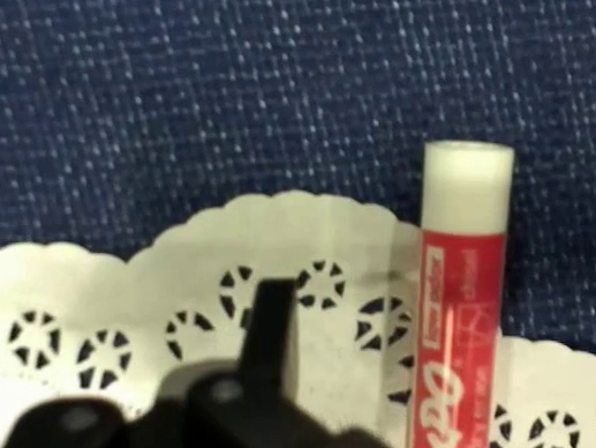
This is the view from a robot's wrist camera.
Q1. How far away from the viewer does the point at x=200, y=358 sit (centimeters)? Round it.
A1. 19 centimeters or so.

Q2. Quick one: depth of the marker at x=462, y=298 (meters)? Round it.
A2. Depth: 0.17 meters.

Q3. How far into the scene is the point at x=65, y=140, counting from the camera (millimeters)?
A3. The point at x=65, y=140 sits about 185 millimeters away.

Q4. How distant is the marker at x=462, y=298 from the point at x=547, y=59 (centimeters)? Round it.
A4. Just about 5 centimeters.

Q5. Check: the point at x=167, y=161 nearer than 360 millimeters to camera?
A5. Yes

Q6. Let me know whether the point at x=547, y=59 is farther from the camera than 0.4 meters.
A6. No

